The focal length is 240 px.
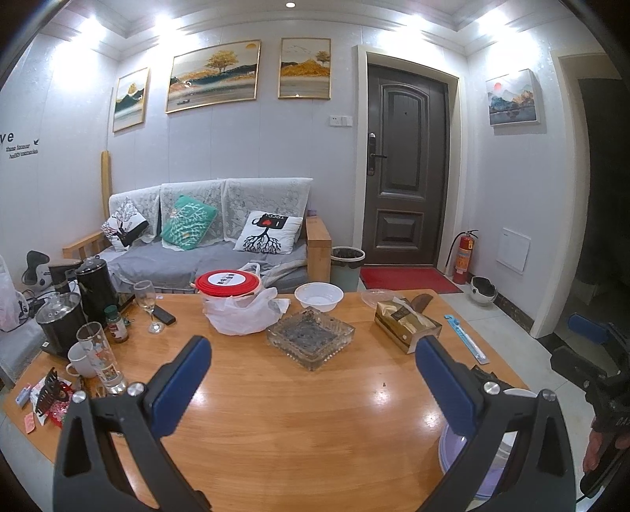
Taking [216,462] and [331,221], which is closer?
[216,462]

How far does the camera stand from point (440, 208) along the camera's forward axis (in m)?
2.123

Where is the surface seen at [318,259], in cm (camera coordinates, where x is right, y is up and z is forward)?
(2.2, 3.6, 120.8)

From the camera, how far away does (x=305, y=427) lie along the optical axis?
333 mm

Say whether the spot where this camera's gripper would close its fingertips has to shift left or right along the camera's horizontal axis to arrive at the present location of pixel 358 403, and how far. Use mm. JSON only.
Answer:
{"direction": "right", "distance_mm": 82}

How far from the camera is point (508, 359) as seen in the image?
0.986 m

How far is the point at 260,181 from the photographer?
1646mm

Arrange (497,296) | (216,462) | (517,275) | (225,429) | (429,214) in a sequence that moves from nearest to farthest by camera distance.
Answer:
(216,462)
(225,429)
(517,275)
(497,296)
(429,214)

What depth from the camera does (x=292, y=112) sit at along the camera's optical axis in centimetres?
156.5

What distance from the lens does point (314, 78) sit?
4.763 feet

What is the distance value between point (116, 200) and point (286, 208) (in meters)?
1.554

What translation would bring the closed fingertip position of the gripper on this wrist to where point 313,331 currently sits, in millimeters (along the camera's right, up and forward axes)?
(-1, -124, 452)

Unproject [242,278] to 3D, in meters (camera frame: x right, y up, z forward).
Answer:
(-0.190, -0.031, 0.622)

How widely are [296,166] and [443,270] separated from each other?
169.2cm

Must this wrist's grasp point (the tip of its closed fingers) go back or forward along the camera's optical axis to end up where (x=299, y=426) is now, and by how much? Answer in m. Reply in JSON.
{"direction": "forward", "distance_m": 0.205}

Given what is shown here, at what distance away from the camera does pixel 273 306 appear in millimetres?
588

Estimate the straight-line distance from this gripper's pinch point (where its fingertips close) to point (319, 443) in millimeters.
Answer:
297

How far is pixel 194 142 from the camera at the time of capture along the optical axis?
5.155 ft

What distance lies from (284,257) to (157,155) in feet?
4.780

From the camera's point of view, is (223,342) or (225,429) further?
(223,342)

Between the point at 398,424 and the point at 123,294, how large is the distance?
85.2cm

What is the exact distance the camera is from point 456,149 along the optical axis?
1.767 meters

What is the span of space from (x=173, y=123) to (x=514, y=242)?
286.8 cm

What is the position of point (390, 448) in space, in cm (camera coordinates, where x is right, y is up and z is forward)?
(12.1, -28.6, 28.6)

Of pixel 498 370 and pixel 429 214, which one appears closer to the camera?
pixel 498 370

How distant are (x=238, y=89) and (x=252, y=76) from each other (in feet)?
0.492

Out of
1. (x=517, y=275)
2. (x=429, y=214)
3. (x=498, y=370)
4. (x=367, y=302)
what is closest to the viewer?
(x=498, y=370)
